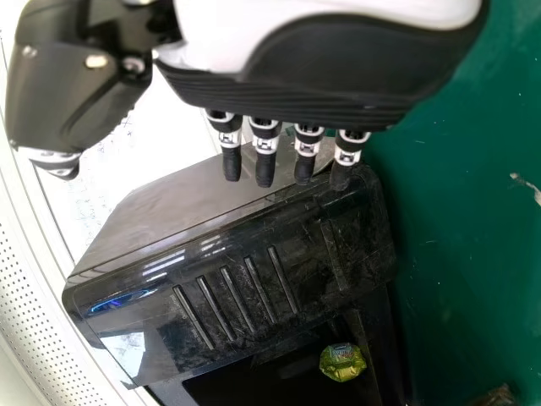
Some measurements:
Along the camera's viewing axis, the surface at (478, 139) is 150 mm out.
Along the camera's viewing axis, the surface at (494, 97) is 130 mm out.
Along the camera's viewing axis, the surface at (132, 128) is 721 mm out.
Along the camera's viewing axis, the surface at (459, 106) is 155 mm out.
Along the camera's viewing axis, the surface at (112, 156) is 711 mm out.
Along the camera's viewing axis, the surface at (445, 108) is 167 mm out.
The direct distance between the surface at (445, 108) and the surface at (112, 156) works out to 758 mm.
